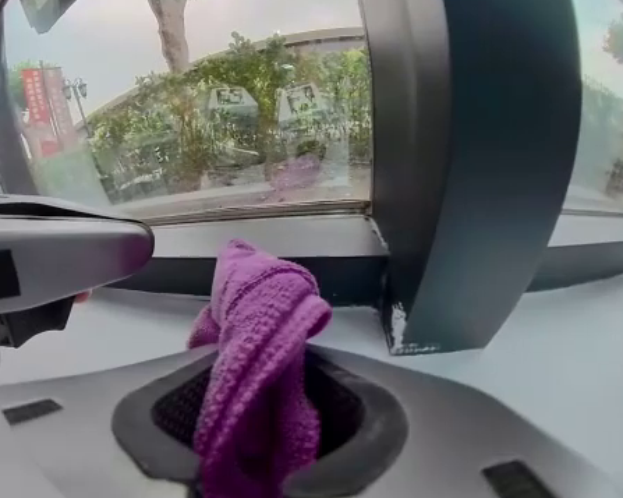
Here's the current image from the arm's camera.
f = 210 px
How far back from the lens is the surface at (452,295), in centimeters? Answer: 10.2 cm
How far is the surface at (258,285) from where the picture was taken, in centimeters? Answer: 8.7 cm
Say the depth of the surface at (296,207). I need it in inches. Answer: 8.4 in
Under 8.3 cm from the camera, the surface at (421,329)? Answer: no
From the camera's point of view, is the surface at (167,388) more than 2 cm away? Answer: yes
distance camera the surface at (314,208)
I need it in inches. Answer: 8.3 in
